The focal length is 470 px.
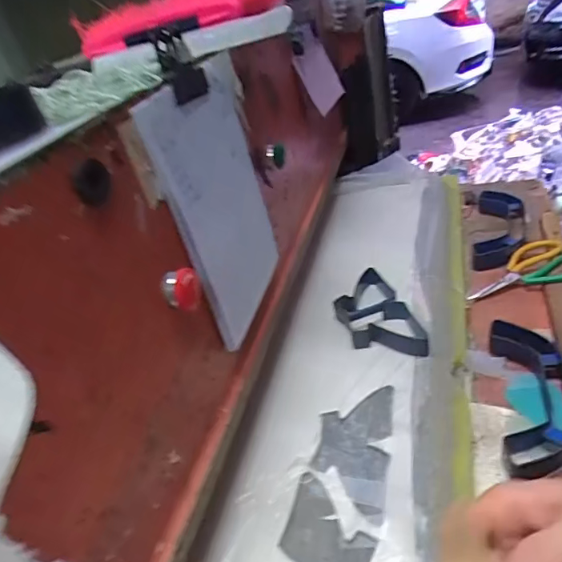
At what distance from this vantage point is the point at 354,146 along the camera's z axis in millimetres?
1189

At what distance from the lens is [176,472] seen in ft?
1.39

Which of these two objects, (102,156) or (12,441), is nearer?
(12,441)

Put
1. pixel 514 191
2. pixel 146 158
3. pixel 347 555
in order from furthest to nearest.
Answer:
pixel 514 191, pixel 347 555, pixel 146 158

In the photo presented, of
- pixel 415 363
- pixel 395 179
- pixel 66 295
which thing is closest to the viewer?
pixel 66 295

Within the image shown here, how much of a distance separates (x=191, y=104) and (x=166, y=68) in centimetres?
4.1

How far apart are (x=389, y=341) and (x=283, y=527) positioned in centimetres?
29.2

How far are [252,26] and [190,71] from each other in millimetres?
177

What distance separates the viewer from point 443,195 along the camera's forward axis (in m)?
1.03

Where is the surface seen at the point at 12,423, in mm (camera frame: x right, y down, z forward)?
(-111, 59, 194)

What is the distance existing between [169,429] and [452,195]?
836 millimetres

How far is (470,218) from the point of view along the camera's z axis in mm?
975

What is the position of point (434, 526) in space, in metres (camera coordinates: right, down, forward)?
(0.151, 0.241, 0.463)

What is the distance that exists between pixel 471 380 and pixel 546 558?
16.20 inches

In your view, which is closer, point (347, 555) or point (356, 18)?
point (347, 555)

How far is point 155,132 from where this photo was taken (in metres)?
0.41

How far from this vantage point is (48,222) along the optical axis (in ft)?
1.01

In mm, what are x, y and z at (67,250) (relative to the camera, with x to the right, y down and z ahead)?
(-145, -21, 320)

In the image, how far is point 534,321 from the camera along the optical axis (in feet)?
2.35

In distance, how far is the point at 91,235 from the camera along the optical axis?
342 mm

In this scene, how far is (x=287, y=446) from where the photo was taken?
564 millimetres

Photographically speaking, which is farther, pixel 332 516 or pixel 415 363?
pixel 415 363

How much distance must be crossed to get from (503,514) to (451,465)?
0.28 metres
